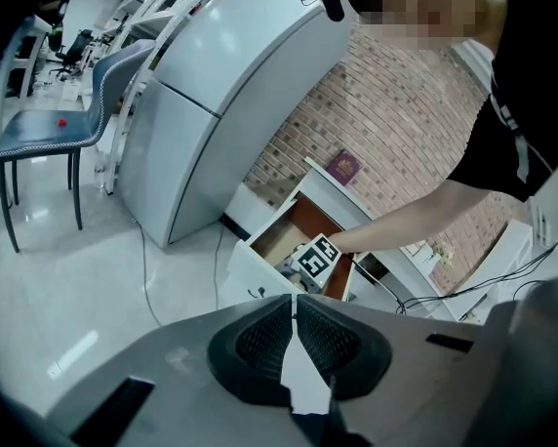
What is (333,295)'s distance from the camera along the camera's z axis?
0.38 meters

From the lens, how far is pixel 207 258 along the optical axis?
2.624ft

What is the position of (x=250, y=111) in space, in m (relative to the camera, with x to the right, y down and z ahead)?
(-0.120, -0.438, 0.499)

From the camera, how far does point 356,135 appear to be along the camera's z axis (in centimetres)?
76.4

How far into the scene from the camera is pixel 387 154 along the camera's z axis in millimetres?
744

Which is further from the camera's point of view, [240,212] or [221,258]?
[240,212]

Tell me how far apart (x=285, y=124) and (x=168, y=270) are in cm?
105.5

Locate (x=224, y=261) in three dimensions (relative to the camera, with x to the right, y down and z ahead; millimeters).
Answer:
(-333, 229, 870)

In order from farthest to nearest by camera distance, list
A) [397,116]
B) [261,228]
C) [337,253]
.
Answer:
[397,116], [261,228], [337,253]

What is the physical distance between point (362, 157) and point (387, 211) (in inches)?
15.66

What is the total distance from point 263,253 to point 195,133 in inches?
17.27

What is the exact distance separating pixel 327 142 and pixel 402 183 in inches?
22.41

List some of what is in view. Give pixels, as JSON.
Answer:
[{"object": "blue chair", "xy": [43, 121]}]

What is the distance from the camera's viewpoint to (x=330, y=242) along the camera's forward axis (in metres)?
0.32

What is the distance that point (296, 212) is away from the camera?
20.37 inches

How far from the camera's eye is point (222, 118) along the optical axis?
16.50 inches

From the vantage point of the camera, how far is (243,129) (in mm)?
559

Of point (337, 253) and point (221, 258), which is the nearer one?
point (337, 253)
